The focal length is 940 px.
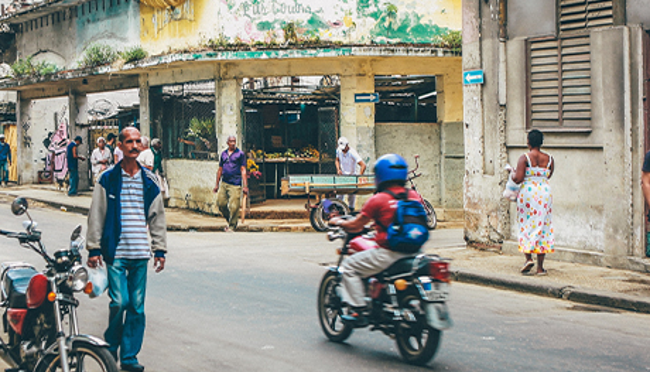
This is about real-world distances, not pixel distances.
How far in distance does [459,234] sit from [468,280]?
19.5 feet

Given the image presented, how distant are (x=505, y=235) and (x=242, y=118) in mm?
9475

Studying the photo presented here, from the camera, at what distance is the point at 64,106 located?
111 feet

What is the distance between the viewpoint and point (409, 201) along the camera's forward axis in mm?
7527

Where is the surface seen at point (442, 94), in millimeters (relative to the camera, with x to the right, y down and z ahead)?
(2886, -2261, 23432)

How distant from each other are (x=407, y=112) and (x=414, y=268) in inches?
650

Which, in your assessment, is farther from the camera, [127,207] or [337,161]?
[337,161]

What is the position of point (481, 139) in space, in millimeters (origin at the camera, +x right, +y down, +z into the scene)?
(2437, -733, 14993)

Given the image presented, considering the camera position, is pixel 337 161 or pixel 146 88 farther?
pixel 146 88

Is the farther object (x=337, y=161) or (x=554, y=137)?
(x=337, y=161)

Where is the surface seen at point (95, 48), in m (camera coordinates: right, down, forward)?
(-6.59, -3.93, 26.65)

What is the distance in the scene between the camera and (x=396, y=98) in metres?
23.6

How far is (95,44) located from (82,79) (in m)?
1.87

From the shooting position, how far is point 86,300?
33.6 ft

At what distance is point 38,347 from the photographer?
5986 mm

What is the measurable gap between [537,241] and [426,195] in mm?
11245

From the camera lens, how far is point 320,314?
27.2ft

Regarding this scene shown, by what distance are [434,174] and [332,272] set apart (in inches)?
617

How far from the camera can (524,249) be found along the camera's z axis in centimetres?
1218

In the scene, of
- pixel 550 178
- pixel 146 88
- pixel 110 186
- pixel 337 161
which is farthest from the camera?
pixel 146 88

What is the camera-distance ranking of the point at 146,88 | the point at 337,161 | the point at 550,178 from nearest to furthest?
the point at 550,178 < the point at 337,161 < the point at 146,88

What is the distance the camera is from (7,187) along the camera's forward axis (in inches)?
1322

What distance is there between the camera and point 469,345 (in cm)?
804
